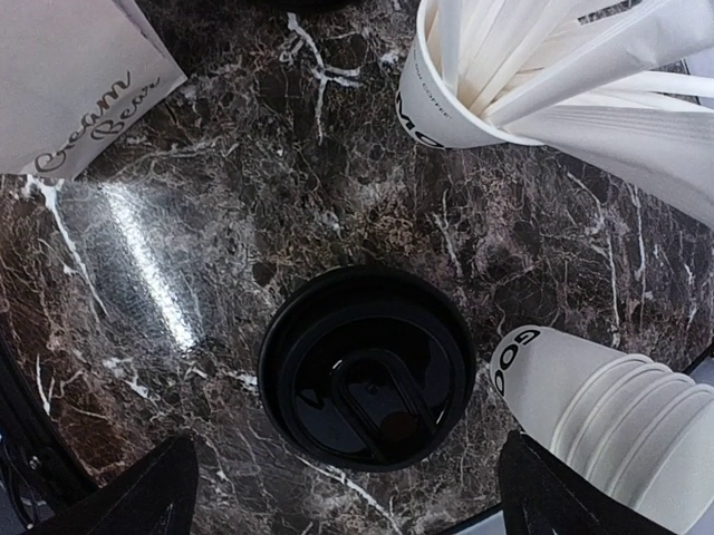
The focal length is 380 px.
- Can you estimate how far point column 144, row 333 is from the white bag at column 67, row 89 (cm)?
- Approximately 17.2 cm.
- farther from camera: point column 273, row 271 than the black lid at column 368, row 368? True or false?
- true
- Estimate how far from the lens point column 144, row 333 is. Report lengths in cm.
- Its depth is about 24.5 cm.
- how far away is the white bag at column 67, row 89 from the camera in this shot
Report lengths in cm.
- Close to 13.7 cm.
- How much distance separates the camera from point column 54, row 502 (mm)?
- 250 mm.
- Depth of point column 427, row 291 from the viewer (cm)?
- 14.3 cm, roughly.
